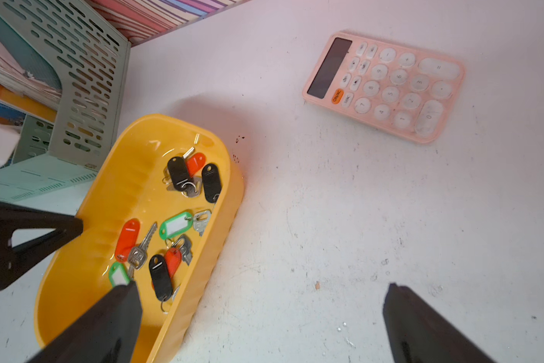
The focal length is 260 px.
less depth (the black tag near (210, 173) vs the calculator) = calculator
